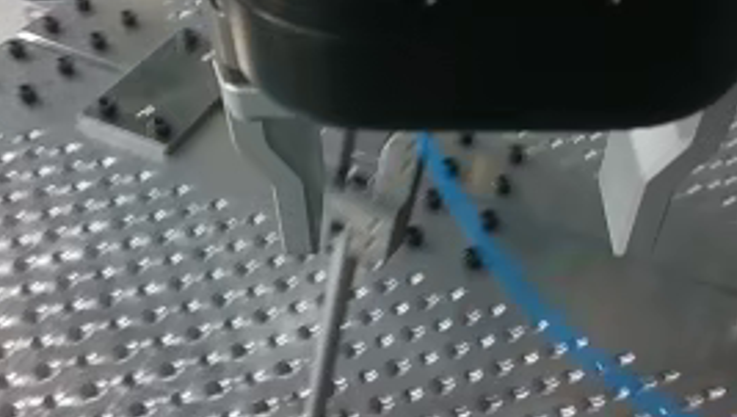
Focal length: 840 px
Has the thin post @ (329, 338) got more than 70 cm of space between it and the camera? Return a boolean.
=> False
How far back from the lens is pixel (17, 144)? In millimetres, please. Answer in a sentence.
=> From the viewpoint of this photo, pixel (17, 144) is 412 mm away.
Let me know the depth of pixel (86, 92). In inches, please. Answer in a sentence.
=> From the viewpoint of this photo, pixel (86, 92) is 17.7 in away.
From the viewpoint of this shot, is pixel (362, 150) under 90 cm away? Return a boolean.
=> True
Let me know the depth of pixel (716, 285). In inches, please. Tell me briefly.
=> From the lens, pixel (716, 285) is about 16.1 in away.
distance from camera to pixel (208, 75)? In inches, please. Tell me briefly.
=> The distance between the lens and pixel (208, 75) is 18.5 in.
